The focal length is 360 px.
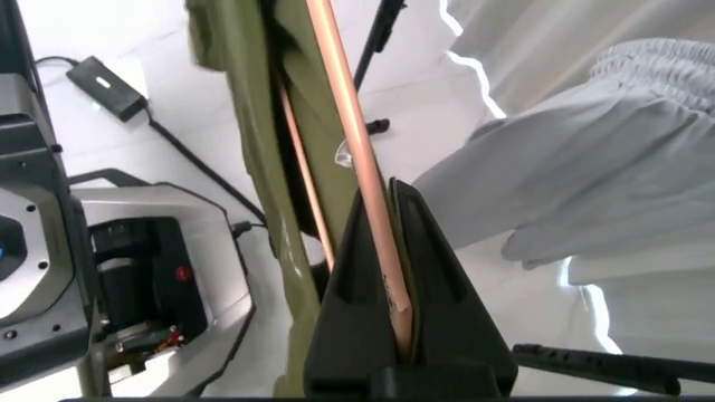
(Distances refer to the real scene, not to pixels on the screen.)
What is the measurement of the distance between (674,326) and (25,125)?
4.894 feet

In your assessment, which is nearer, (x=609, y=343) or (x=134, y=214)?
(x=134, y=214)

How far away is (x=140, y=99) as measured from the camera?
1.090 metres

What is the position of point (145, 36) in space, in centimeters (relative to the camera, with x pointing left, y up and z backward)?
(71.1, 54.7, -120.5)

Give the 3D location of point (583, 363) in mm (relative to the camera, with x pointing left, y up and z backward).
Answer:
(-343, -250, -538)

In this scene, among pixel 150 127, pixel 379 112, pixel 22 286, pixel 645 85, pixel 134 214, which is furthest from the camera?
pixel 379 112

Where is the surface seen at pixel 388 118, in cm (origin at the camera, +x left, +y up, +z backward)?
(-11.7, 29.7, -134.7)

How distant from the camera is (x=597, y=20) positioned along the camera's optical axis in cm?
101.4

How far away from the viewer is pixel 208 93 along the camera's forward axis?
1202 millimetres

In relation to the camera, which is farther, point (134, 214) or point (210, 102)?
point (210, 102)

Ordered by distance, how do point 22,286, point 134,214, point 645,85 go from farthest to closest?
point 134,214 → point 22,286 → point 645,85

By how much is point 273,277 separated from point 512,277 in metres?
0.814

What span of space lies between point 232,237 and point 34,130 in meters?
0.494

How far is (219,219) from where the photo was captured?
2.779 feet

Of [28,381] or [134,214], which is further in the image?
[134,214]

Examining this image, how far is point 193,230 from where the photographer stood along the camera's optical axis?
0.825 metres

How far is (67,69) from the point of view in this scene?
3.604ft

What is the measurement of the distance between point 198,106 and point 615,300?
4.994 feet

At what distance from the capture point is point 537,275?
1.279 m

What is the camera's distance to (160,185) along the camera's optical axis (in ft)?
2.775

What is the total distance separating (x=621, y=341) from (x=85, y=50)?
6.527ft

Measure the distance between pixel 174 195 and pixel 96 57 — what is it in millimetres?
666

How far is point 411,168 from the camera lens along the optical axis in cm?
130.3
